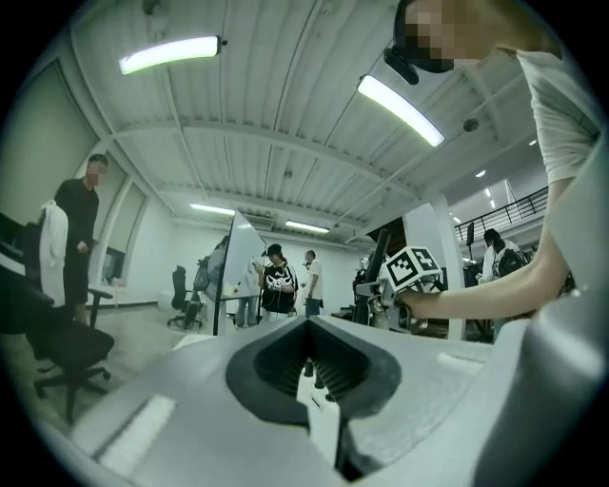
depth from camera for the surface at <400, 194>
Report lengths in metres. I'd estimate 2.59 m.
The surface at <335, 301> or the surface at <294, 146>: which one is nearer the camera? I'd say the surface at <294, 146>.
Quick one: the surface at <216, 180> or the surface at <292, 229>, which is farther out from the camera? The surface at <292, 229> is the farther one.
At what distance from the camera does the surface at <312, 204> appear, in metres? It's about 3.30 m away.
